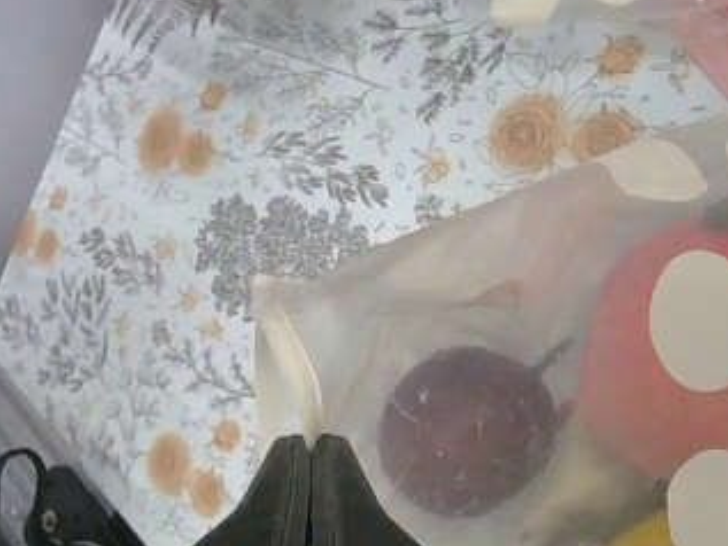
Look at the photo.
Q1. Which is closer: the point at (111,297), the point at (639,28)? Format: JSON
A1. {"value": "point at (639,28)"}

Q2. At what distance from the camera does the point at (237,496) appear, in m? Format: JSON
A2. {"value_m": 0.528}

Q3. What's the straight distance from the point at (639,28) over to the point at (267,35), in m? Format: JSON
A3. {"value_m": 0.241}

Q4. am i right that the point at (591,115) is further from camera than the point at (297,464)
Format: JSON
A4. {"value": true}

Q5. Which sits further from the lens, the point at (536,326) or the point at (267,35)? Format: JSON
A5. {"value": "point at (267,35)"}

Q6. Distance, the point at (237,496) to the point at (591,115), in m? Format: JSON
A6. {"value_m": 0.291}

